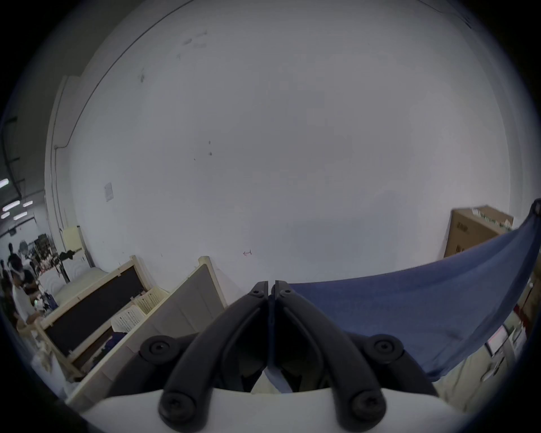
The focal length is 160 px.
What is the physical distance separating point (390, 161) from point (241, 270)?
949 mm

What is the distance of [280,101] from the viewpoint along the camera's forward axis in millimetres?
595

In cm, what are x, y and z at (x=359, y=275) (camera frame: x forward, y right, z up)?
(73.4, 47.2, -30.9)

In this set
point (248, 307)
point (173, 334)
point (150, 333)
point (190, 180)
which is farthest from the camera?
point (190, 180)

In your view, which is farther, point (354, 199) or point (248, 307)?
point (354, 199)

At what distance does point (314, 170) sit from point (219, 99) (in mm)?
594

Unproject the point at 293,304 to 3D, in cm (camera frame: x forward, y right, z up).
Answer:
(7.7, 1.2, -4.6)

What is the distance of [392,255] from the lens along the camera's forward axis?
67.2 cm

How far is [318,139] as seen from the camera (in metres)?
0.613

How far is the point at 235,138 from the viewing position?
68.6cm

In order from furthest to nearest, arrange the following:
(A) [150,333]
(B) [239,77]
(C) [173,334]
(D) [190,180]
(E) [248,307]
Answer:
(D) [190,180], (B) [239,77], (C) [173,334], (A) [150,333], (E) [248,307]

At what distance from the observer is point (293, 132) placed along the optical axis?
627 millimetres

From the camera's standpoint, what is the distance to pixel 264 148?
0.674 metres

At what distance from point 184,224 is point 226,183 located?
0.395 meters

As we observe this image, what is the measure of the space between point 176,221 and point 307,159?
2.715 ft

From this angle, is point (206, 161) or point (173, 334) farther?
point (206, 161)

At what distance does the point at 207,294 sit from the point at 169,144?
35.85 inches

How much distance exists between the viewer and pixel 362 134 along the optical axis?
561 mm

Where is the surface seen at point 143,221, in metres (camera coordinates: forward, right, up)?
(0.971, -0.970, -0.034)

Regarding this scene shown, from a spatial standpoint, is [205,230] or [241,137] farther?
[205,230]

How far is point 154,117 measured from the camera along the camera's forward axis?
747 millimetres

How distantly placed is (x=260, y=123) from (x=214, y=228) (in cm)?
58.1

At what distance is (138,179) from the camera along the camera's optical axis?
890 millimetres
